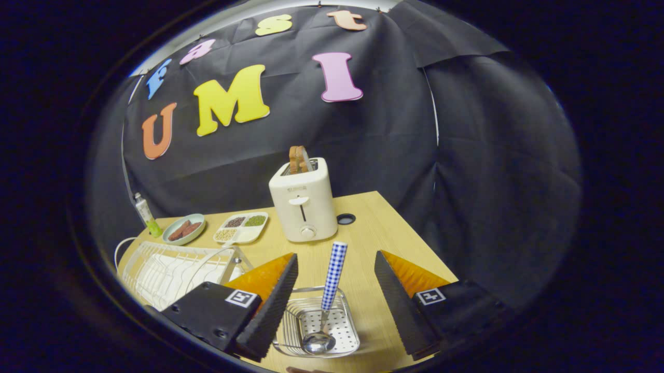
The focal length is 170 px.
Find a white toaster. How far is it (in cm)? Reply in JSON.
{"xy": [301, 190], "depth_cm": 30.4}
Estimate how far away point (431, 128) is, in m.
0.62
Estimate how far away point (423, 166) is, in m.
0.68
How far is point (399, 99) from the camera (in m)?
0.57
